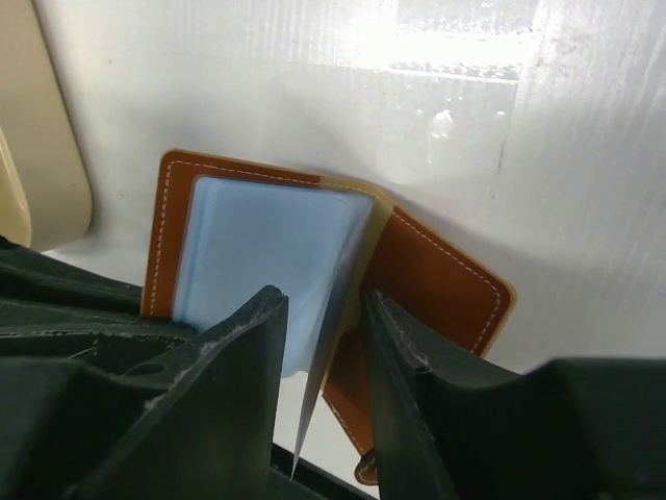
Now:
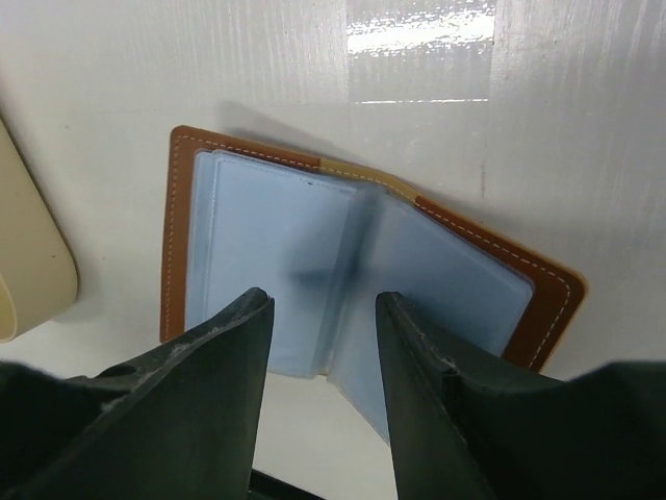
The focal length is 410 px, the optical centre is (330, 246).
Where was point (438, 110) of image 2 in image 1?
[468, 89]
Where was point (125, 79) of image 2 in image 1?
[177, 22]
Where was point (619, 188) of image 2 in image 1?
[619, 180]
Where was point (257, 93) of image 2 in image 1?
[303, 51]
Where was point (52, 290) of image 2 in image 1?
[68, 216]
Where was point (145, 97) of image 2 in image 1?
[193, 41]
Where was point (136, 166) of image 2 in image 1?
[173, 107]
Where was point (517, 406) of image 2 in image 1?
on the gripper
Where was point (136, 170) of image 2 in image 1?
[172, 111]
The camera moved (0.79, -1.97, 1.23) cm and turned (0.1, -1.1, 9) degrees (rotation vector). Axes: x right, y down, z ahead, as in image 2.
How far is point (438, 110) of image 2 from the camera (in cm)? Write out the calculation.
Match in image 1: (468, 89)
Lens distortion: small
With the camera's turn undone = (468, 89) rotated by (-0.1, 1.1, -9) degrees = (450, 68)
Shift in y = 68 - 110 = -42 px
Pixels from centre = 68 - 246 = -178 px
Depth = (focal length × move down - pixels from centre × move ahead) / shift = (410 × (-1.97) - (-178) × 1.23) / (-42) = (-807.7 - (-218.94)) / (-42) = -588.76 / (-42) = 14.0 cm
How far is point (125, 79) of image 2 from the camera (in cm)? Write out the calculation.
Match in image 1: (177, 22)
Lens distortion: small
With the camera's turn undone = (177, 22) rotated by (-0.1, 1.1, -9) degrees = (153, 50)
Shift in y = 50 - 79 = -29 px
Pixels from centre = 50 - 246 = -196 px
Depth = (focal length × move down - pixels from centre × move ahead) / shift = (410 × (-1.97) - (-196) × 1.23) / (-29) = (-807.7 - (-241.08)) / (-29) = -566.62 / (-29) = 19.5 cm
